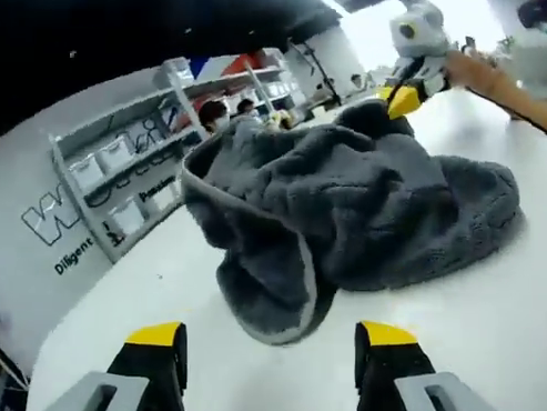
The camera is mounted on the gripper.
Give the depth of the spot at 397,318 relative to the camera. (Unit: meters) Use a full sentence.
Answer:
From the lens, the spot at 397,318 is about 0.109 meters away.
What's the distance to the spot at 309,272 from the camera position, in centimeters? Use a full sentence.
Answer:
From the lens, the spot at 309,272 is about 15.1 centimeters away.
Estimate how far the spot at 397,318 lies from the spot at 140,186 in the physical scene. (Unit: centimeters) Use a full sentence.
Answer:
A straight line from the spot at 140,186 to the spot at 397,318 would be 286.5 centimeters long.
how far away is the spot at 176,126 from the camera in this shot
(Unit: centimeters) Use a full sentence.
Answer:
The spot at 176,126 appears at a camera distance of 288.3 centimeters.
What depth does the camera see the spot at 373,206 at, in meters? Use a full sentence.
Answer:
Measured from the camera, the spot at 373,206 is 0.139 meters away.
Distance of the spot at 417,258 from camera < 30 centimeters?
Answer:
Yes
